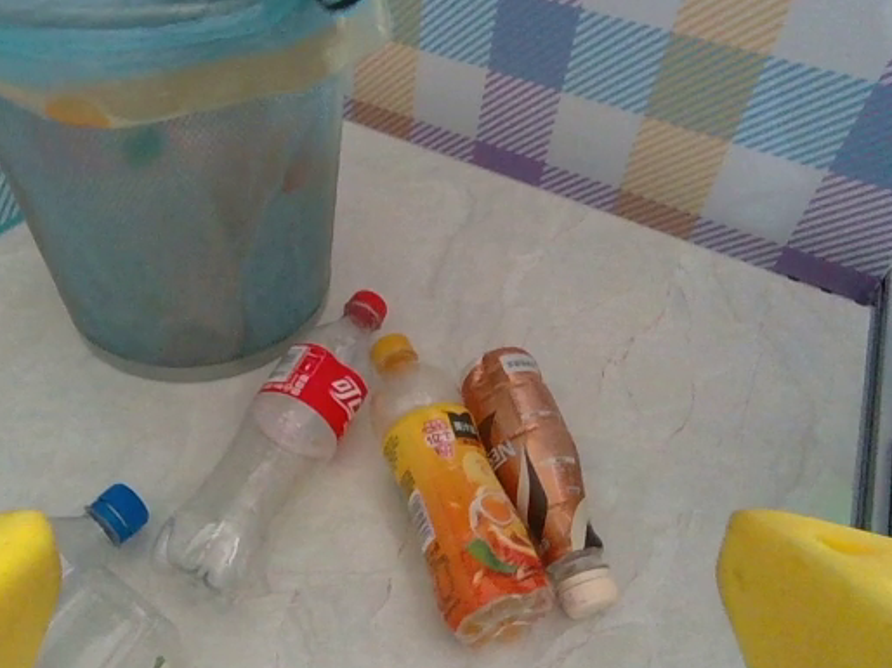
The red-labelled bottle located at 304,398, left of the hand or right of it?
Left
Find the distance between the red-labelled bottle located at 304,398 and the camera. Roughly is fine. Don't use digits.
Four hundred twenty-five millimetres
